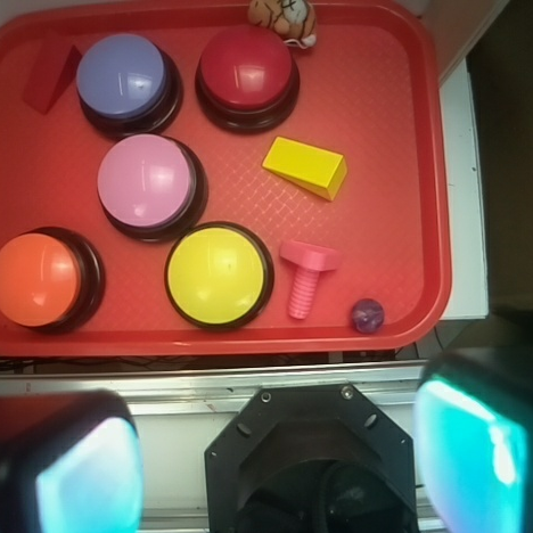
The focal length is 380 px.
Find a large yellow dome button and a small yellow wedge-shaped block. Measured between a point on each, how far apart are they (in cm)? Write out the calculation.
Large yellow dome button: at (219, 276), depth ≈ 27.6 cm
Small yellow wedge-shaped block: at (306, 166), depth ≈ 29.4 cm
Offset across the image ≈ 10.8 cm
Depth offset = 29.4 - 27.6 = 1.8 cm
Distance = √(offset across the image² + depth offset²) = √(10.8² + 1.8²) = 10.9 cm
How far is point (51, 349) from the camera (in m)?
0.296
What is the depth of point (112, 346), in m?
0.295
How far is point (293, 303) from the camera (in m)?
0.296
